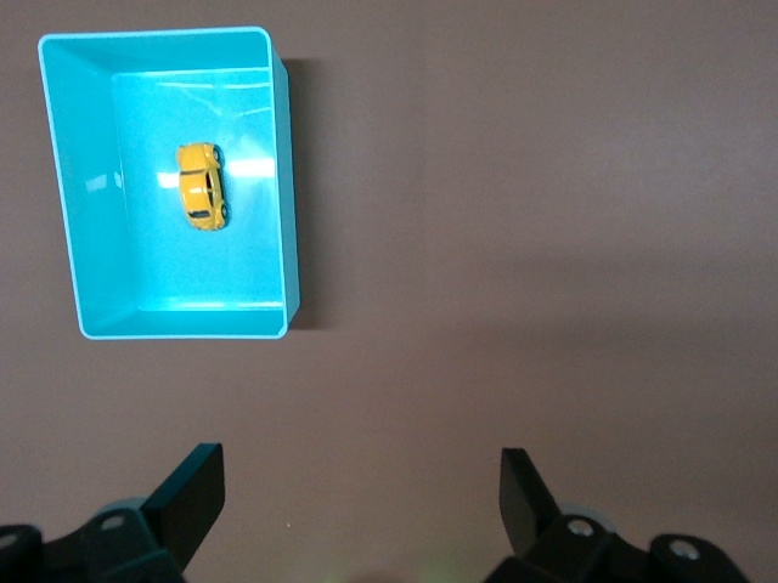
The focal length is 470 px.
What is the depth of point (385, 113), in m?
0.568
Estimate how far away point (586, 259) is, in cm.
59.2
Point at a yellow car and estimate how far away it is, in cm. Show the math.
Location: (198, 179)
Opposite edges: (195, 143), (207, 230)
Span in pixels = sqrt((207 - 195)^2 + (230 - 143)^2) = 88 px
Real span: about 10.4 cm
Distance = focal length * real span / span in pixels = 470 * 10.4 / 88 = 55.5 cm
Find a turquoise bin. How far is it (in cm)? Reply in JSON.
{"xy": [130, 96], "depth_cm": 57.4}
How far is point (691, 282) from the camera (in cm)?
59.3
